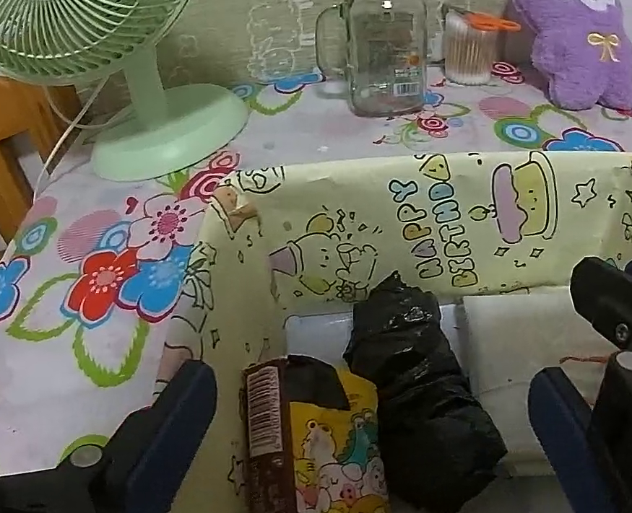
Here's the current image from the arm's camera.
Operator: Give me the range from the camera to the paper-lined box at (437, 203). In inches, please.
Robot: Depth: 7.2 in.
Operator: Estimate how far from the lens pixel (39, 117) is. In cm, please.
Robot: Maybe 46.7 cm.
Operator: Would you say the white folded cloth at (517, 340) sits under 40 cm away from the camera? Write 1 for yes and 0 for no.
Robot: 1
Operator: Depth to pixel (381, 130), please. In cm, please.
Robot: 39.3 cm from the camera.
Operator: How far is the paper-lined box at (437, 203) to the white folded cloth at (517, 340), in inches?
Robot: Roughly 2.9 in.
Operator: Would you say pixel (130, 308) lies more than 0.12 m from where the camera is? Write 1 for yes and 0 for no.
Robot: 1
